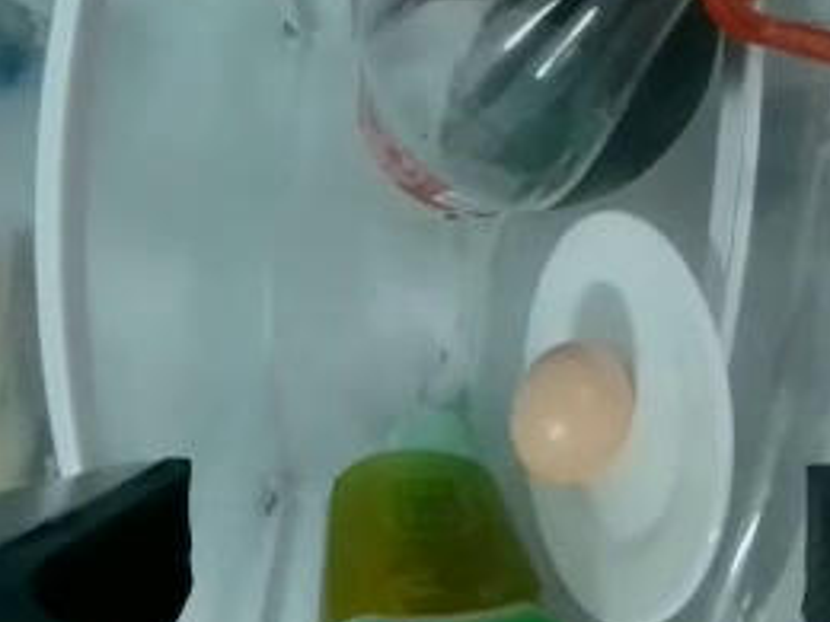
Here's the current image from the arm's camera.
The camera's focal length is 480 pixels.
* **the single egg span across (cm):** 4.2
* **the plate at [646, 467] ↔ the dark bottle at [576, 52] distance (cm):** 13.8
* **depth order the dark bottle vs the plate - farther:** plate
